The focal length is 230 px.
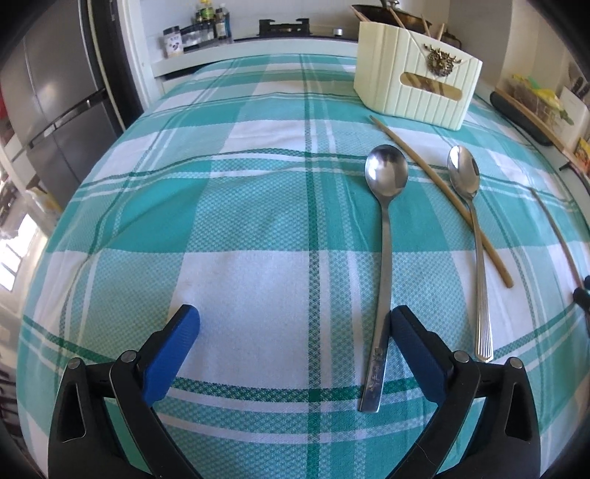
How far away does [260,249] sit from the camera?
131mm

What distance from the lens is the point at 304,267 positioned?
0.12m

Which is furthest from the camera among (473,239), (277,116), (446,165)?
(277,116)

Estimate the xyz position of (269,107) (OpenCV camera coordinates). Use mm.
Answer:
(-29, -168, 244)

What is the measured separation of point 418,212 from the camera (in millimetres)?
148

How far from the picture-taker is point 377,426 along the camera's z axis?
7.6 centimetres

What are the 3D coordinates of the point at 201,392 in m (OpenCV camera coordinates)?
(-0.044, 0.072, 0.086)

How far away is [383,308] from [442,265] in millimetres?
55

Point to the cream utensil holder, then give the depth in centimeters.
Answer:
(416, 88), 20.1 centimeters

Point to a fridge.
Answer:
[48, 100]

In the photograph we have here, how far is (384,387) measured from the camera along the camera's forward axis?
0.09 meters

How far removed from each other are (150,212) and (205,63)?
23.76 inches

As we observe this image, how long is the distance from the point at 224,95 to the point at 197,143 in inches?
6.01

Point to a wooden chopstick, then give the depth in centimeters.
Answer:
[455, 199], 15.3 centimeters

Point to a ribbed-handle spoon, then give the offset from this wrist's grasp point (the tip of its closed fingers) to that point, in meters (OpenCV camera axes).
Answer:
(476, 235), offset (0.141, -0.041, 0.003)

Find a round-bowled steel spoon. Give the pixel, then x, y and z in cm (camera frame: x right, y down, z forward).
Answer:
(384,235), at (5.8, -0.5, 13.6)

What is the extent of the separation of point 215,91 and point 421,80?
31.1 centimetres

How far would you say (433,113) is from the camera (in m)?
0.22

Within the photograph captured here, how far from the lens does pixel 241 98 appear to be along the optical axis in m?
0.27

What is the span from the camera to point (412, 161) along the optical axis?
7.27 inches

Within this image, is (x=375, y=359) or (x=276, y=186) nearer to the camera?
(x=375, y=359)

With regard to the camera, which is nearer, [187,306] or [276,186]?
[187,306]
